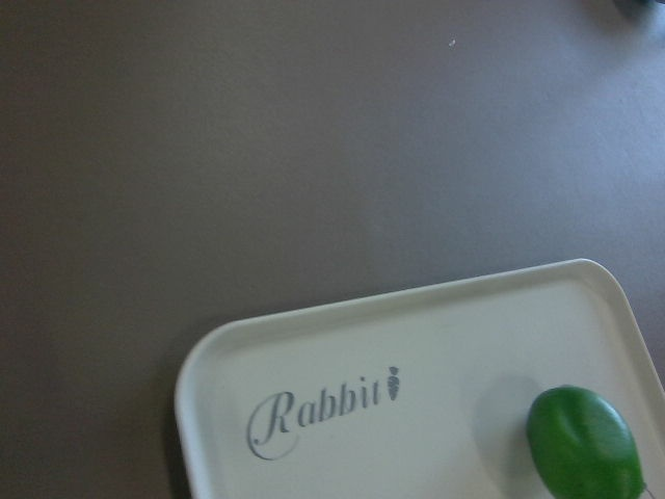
[request] How much more depth does the surface at x=475, y=149 have than the surface at x=174, y=24? Answer in inches.
[reply] about 2.7 inches
[request] Which of these is closer to the viewer: the surface at x=599, y=464 or the surface at x=548, y=221?
[reply] the surface at x=599, y=464
[request] Which is farther from the spot the photo was taken from, the surface at x=590, y=346 or the surface at x=632, y=176?
[reply] the surface at x=632, y=176
[request] what is distance between the surface at x=548, y=221 and the surface at x=475, y=149
Answer in inches.
[reply] about 3.0 inches
